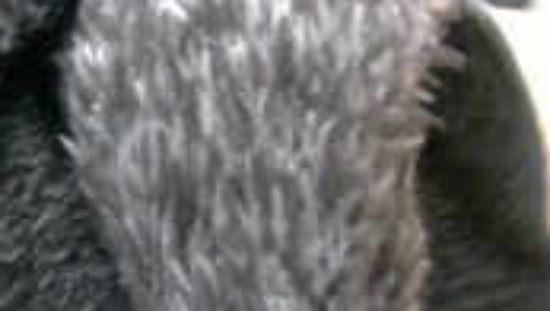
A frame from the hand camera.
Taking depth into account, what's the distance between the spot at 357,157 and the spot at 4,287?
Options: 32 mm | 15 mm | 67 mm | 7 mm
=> 67 mm
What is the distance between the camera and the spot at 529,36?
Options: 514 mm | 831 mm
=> 514 mm
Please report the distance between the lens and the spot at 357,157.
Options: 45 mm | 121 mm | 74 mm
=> 74 mm
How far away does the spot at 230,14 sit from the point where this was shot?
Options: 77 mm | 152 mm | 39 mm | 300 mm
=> 77 mm
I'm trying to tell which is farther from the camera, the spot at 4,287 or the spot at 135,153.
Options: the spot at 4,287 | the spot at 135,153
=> the spot at 4,287
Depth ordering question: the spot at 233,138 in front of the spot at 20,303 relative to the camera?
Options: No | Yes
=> Yes
